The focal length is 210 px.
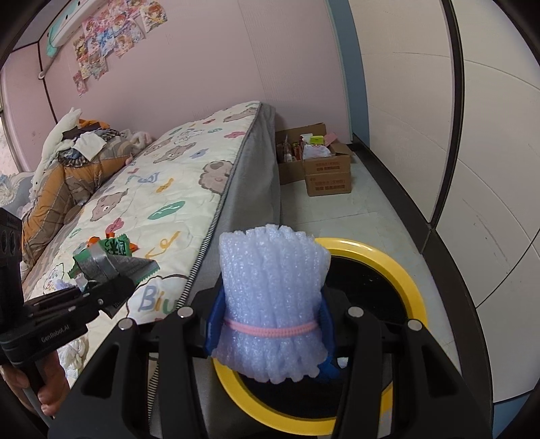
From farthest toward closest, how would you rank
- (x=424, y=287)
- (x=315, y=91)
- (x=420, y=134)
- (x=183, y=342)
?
(x=315, y=91), (x=424, y=287), (x=420, y=134), (x=183, y=342)

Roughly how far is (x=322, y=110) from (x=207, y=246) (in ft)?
4.924

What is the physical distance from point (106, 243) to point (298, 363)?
181mm

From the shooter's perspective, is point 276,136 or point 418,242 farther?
point 276,136

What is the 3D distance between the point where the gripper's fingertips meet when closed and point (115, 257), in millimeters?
134

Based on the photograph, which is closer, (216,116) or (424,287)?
(424,287)

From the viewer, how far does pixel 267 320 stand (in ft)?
0.249

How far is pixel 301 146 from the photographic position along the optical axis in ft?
4.766

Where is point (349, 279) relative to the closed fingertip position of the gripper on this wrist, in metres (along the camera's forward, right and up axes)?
(0.188, 0.129, -0.063)

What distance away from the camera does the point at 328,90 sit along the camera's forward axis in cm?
132.3

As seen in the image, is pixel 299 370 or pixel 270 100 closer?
pixel 299 370

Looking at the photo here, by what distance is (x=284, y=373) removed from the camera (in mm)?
72

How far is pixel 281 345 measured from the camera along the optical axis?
7.4 centimetres

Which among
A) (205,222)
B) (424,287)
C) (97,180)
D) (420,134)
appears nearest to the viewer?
(205,222)

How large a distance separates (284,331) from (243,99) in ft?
5.432

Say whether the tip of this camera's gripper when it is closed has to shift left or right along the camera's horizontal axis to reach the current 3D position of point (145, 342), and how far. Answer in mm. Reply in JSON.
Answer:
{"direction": "left", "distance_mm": 50}

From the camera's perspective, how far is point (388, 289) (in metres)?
0.255

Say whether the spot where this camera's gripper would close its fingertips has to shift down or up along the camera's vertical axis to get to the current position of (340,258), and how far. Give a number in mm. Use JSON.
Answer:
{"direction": "down", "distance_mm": 24}

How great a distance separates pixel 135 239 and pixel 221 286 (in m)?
0.403

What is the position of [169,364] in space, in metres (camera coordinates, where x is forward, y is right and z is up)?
(0.046, -0.031, -0.044)

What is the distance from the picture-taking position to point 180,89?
130.7 cm

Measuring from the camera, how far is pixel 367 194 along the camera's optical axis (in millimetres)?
1199

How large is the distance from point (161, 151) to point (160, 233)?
0.872 meters

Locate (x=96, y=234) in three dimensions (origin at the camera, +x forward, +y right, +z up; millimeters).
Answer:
(501, -576, -50)

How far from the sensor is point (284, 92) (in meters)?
1.359

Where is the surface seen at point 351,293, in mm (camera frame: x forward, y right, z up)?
(334, 144, -133)

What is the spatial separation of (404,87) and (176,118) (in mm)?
1632
